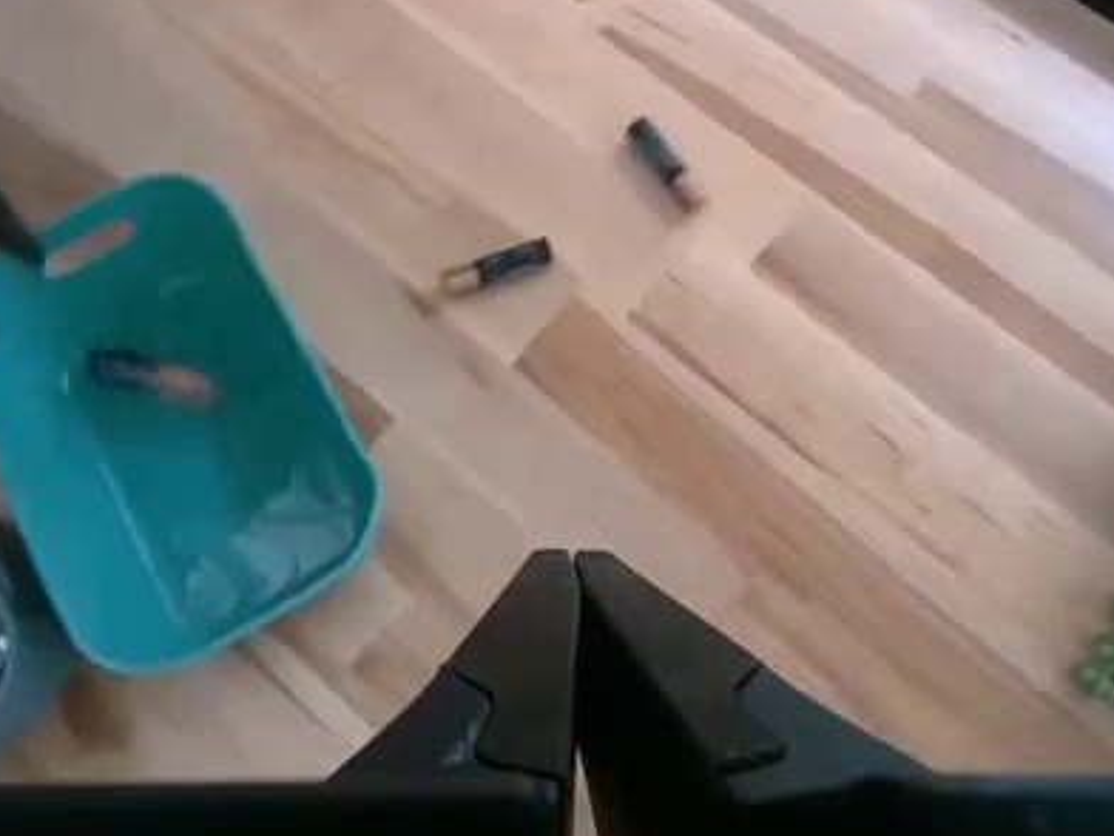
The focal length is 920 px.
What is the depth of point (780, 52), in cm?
38.1
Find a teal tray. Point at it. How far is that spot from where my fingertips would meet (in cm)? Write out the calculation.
Where the fingertips would meet: pixel (582, 592), depth ~ 10.9 cm
Teal tray: pixel (197, 513), depth ~ 34.4 cm
Forward = object depth - fingertip depth = 34.4 - 10.9 = 23.5 cm
Right of the fingertips ~ -12.1 cm
Down from the fingertips ~ 1.1 cm
Straight-line distance = sqrt(forward**2 + right**2 + down**2) = sqrt(23.5**2 + (-12.1)**2 + 1.1**2) = 26.5 cm
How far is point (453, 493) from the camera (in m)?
0.343
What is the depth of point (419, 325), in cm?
36.0
